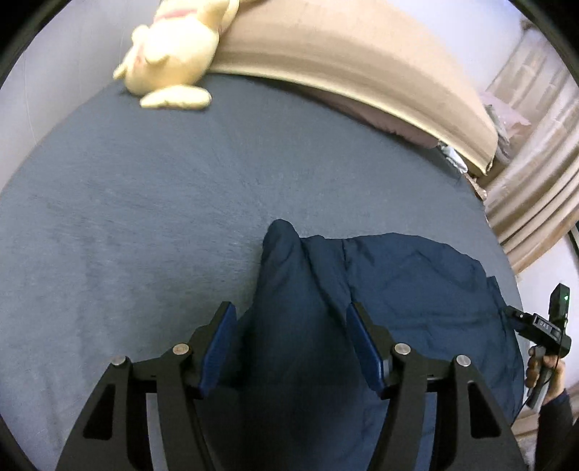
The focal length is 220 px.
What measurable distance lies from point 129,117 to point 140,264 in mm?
258

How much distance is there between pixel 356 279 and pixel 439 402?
4.96 inches

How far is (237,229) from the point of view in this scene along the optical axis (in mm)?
206

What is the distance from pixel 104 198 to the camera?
0.542ft

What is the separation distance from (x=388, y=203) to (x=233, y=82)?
415mm

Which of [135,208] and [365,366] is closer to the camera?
[365,366]

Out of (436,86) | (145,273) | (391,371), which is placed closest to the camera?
(391,371)

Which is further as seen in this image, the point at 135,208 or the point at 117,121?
the point at 117,121

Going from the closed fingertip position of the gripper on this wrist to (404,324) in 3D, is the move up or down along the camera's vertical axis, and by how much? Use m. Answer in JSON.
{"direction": "down", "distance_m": 0.032}

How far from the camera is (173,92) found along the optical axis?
0.788 ft

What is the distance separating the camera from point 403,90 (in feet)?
1.20

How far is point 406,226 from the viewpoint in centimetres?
31.7

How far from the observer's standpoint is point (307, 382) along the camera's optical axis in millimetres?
113

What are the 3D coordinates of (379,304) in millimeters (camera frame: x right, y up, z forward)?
(78, -48, 173)

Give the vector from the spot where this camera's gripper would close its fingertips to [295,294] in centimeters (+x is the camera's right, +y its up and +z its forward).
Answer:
(0.6, 0.4, 1.7)

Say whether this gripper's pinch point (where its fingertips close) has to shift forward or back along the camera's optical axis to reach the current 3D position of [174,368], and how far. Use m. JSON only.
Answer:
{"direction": "back", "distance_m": 0.069}

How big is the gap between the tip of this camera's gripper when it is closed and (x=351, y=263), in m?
0.08

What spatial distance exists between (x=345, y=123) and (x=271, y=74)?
20.9 cm

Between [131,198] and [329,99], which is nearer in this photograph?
[131,198]

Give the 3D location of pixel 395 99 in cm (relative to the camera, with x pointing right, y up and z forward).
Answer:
(25.3, 35.0, 39.0)

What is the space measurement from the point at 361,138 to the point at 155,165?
0.42m

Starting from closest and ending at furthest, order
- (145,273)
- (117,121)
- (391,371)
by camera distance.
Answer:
(391,371) → (145,273) → (117,121)

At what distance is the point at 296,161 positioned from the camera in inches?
11.56

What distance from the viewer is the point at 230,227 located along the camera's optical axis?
0.20 meters

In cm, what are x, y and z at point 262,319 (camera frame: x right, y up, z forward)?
(-1.6, -4.5, 13.6)

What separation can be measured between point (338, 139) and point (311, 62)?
19.5 centimetres

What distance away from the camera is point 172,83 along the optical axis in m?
0.23
